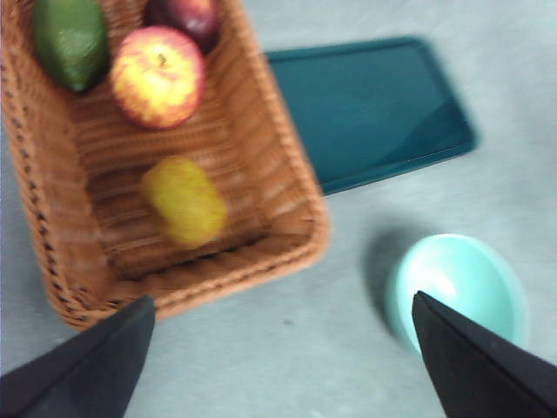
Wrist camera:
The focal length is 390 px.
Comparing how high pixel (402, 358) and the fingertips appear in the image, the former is lower.
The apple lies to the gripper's left.
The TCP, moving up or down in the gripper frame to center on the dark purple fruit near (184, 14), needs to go 105 millimeters up.
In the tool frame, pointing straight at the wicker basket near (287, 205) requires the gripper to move down.
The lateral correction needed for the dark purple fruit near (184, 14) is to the left.
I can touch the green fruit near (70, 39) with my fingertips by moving 157 millimeters left, 86 millimeters up and 209 millimeters forward.
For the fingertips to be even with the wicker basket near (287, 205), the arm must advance 201 millimeters.
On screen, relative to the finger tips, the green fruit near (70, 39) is higher.
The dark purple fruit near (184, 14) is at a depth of 313 millimeters.
